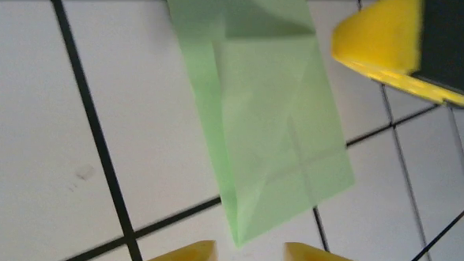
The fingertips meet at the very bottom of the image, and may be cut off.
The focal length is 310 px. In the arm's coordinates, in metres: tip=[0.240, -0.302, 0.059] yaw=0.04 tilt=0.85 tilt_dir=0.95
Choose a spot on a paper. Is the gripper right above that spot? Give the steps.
Paper: at (238, 6)
Where the gripper would land: (180, 238)
Error right in the image ≈ 0.027 m
Error up in the image ≈ 0.119 m
Image right, in the arm's axes = (cos(yaw), sin(yaw)) = (cos(0.04), sin(0.04)) = (0.999, 0.040)
Image up, in the arm's axes = (-sin(yaw), cos(yaw)) = (-0.040, 0.999)
Move = error right · image right + error up · image up = 0.027 · (0.999, 0.040) + 0.119 · (-0.040, 0.999) = (0.022, 0.120) m
Target = tip + move = (0.240, -0.302) + (0.022, 0.120) = (0.262, -0.182) m
Distance to move = √(0.022² + 0.120²) = 0.122 m
Lined up (within 0.02 m)? 0.122 ≥ 0.02, so no
